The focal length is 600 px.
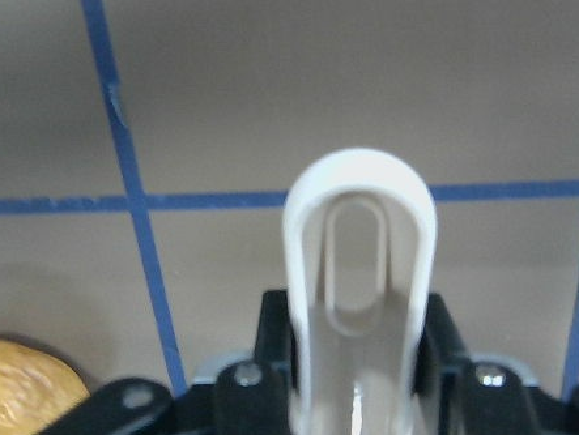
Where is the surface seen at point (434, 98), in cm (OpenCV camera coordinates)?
(7.1, -5.8, 29.0)

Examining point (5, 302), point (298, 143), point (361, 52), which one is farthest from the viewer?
point (5, 302)

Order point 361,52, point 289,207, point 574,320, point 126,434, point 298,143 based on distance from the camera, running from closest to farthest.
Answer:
point 126,434
point 289,207
point 361,52
point 298,143
point 574,320

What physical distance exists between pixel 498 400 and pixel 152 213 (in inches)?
10.26

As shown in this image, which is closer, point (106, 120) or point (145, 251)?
point (106, 120)

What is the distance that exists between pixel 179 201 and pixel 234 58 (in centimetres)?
8.5

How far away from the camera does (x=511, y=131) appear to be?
0.29m

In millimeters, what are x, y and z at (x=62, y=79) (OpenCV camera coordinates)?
(-114, -70, 303)

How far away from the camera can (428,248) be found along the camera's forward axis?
0.434 ft

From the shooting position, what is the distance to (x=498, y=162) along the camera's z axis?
0.30 metres

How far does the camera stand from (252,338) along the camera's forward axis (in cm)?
36.6

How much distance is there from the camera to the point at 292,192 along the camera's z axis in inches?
5.26

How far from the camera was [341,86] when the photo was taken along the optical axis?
29.2cm

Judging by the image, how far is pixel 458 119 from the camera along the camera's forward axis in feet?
0.96

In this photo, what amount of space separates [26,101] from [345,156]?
23.7 centimetres

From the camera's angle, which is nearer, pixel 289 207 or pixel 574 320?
pixel 289 207

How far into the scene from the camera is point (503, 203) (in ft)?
1.02

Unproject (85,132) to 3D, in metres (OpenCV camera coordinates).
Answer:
(-0.106, -0.044, 0.315)

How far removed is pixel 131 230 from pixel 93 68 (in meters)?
0.09

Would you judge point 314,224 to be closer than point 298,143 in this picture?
Yes

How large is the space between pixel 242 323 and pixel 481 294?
13.8 centimetres

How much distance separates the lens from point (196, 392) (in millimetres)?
114

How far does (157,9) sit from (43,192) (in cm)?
12.2
